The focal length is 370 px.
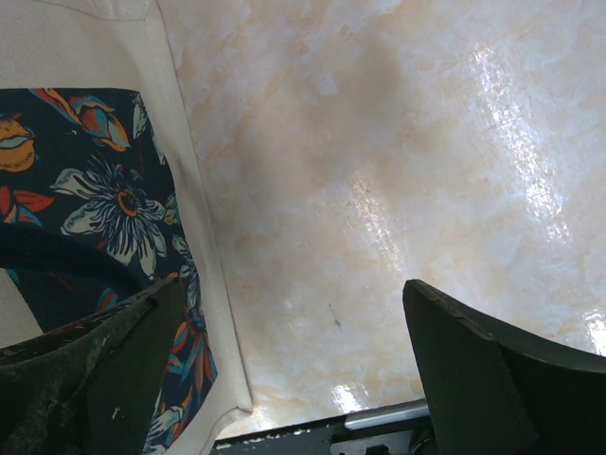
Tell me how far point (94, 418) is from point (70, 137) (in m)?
0.144

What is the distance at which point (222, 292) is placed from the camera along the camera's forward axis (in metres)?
0.306

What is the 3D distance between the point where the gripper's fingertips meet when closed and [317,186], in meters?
0.118

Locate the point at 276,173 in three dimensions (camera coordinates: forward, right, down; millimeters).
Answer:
(260, -19, -40)

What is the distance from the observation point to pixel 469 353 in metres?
0.094

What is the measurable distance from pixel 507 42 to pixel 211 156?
0.197 meters

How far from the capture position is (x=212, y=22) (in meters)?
0.237

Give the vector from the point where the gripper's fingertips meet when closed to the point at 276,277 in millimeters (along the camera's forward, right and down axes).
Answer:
(140, -16, 16)

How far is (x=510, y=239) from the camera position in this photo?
0.756 feet

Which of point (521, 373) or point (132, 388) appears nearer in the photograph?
point (521, 373)

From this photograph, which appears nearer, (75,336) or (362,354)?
(75,336)

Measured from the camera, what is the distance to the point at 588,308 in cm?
23.1

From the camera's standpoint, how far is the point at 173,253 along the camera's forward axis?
0.244 meters

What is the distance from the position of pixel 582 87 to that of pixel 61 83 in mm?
270

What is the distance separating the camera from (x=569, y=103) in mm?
198

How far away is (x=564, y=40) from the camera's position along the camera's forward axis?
0.190 m

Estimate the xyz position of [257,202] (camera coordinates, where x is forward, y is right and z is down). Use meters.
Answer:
(0.272, -0.033, -0.021)

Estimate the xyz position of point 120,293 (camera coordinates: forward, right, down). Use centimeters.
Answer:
(18.4, -9.1, 3.1)

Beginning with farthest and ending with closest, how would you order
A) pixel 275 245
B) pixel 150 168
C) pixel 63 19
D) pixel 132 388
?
1. pixel 275 245
2. pixel 150 168
3. pixel 63 19
4. pixel 132 388

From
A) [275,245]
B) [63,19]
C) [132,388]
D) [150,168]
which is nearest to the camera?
[132,388]

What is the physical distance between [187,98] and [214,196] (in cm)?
7.2

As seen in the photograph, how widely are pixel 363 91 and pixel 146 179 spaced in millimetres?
144

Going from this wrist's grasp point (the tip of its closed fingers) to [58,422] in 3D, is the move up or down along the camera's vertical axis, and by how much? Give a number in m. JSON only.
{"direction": "down", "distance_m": 0.017}

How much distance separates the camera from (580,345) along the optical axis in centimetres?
24.0

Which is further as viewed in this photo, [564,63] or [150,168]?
[150,168]

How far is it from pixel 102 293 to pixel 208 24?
178 mm

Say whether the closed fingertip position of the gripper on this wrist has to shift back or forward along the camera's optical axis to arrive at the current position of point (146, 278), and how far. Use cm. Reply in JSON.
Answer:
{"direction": "forward", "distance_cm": 5.8}
